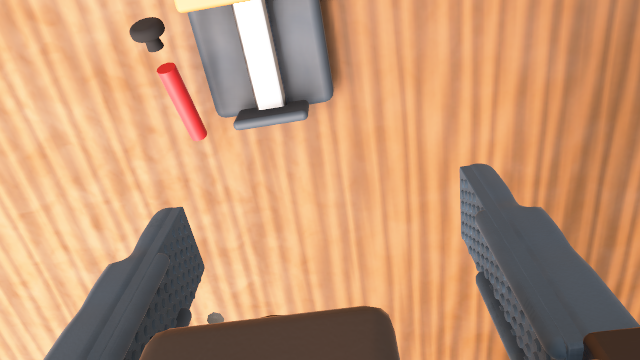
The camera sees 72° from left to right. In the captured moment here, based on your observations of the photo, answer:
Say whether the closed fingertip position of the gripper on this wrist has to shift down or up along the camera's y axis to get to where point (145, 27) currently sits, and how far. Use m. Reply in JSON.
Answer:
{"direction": "up", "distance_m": 0.127}

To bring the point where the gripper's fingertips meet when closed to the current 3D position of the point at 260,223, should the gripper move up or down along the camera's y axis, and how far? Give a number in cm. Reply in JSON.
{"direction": "down", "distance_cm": 3.8}

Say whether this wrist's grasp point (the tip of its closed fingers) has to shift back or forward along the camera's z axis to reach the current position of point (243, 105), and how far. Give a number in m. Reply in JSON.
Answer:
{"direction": "forward", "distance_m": 0.276}

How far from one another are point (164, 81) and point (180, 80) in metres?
0.013

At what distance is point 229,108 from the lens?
1.427ft

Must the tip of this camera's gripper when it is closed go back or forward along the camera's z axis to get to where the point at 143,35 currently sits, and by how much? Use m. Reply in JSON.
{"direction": "forward", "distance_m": 0.168}

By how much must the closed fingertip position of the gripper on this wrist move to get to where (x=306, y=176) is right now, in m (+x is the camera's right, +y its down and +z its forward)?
(-0.017, -0.018, 0.346)

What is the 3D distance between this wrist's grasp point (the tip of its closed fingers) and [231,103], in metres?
0.302

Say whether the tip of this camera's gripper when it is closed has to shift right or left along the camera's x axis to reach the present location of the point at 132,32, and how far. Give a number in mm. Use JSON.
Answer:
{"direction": "left", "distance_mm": 140}

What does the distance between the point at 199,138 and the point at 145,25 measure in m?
0.112

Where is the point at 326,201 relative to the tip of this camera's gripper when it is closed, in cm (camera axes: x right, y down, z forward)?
(0.6, 1.1, 36.1)

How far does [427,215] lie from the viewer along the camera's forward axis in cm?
52.7

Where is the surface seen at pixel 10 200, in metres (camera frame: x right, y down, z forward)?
(-0.364, 0.024, 0.522)

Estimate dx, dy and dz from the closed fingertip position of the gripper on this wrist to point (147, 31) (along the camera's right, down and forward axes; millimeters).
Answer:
(-128, -123, 168)

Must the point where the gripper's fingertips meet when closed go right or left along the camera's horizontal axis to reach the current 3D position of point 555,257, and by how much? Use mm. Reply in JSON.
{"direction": "right", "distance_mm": 52}

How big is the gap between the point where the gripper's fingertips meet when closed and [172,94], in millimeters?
262

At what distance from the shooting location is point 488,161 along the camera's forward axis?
0.493 meters

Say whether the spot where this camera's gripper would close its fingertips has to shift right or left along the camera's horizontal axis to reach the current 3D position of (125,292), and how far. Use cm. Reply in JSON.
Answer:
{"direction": "left", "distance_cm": 5.3}

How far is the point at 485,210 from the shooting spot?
0.403 ft
